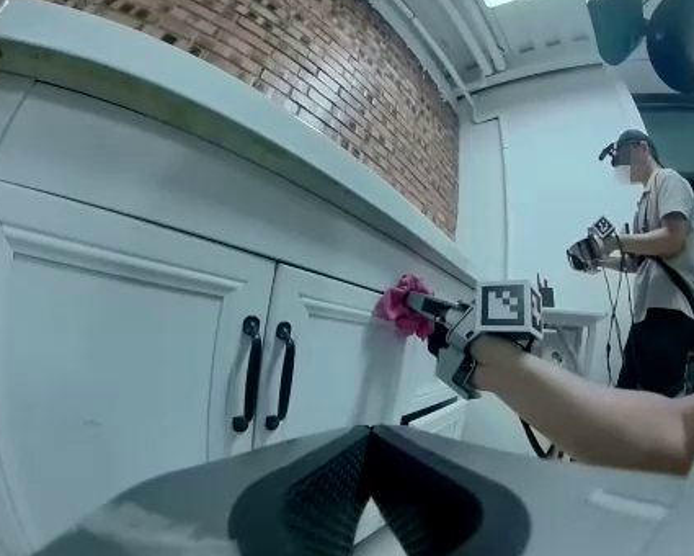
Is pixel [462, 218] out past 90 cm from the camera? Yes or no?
yes
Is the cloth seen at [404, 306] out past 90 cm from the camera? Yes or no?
no
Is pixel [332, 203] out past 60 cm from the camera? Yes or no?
no
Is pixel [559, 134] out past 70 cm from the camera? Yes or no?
yes
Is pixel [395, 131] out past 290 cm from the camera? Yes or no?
no
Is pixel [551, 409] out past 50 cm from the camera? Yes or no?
no
